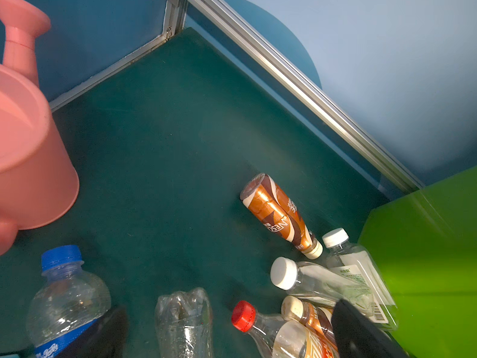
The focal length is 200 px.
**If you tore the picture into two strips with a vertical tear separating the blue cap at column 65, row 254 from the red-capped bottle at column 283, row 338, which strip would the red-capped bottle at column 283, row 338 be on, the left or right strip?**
right

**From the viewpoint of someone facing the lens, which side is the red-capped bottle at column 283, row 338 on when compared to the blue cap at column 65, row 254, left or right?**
left

